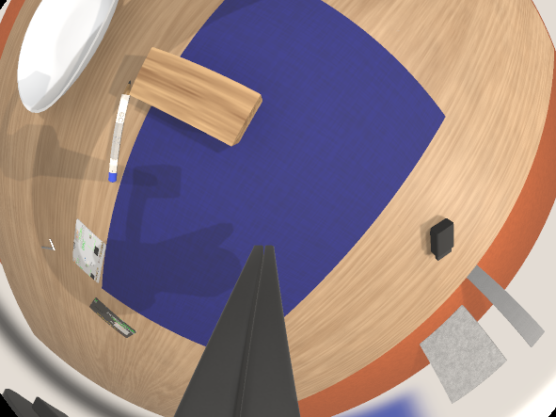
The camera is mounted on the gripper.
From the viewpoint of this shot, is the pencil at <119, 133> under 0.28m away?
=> Yes.
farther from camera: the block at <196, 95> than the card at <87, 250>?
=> No.
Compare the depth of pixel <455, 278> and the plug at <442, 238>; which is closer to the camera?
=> It's the plug at <442, 238>.
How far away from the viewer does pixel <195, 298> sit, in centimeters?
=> Its depth is about 21.7cm.
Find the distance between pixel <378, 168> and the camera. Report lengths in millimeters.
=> Close to 169mm.
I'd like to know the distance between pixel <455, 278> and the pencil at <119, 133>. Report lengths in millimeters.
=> Best guess: 458mm.
